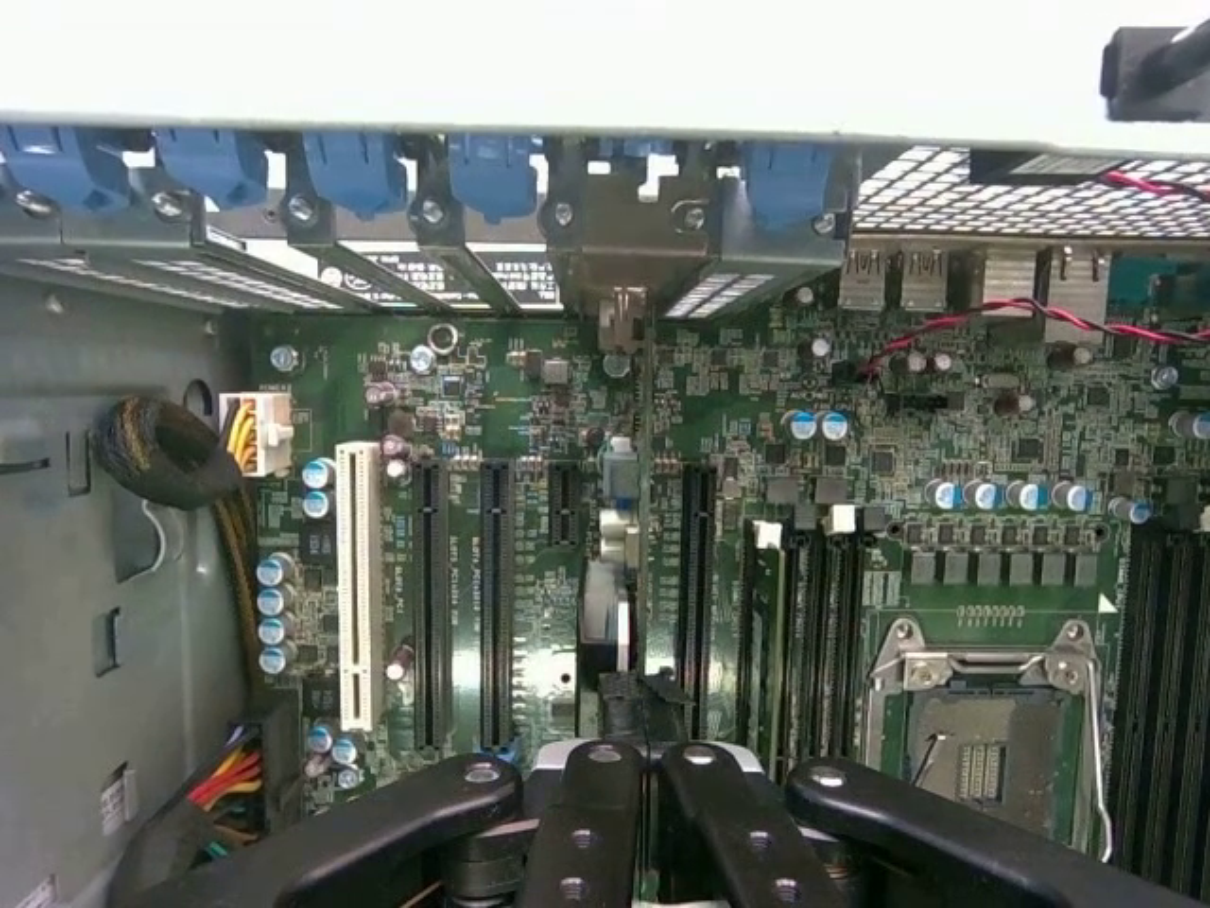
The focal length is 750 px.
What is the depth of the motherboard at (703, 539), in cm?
23.6
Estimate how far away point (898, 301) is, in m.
0.21
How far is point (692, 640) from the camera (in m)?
0.23
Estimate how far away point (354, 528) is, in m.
0.22
